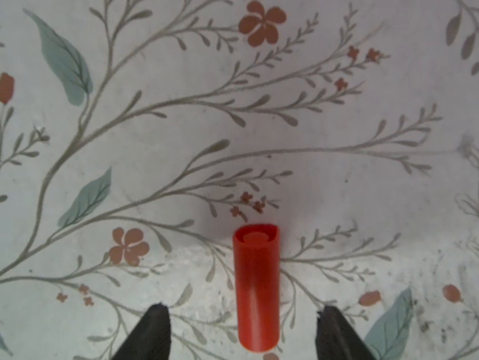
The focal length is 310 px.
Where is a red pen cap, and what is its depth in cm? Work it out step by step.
Location: (257, 238)
Edge pixels: (235, 288), (279, 287)
Size in pixels = √((279 − 235)² + (288 − 287)²) = 44 px
True size ≈ 1.5 cm
Depth = focal length × true size ÷ size in pixels = 310 × 1.5 ÷ 44 = 10.6 cm
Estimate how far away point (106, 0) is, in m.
0.10
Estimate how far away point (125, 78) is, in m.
0.11
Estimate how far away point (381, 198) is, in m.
0.11
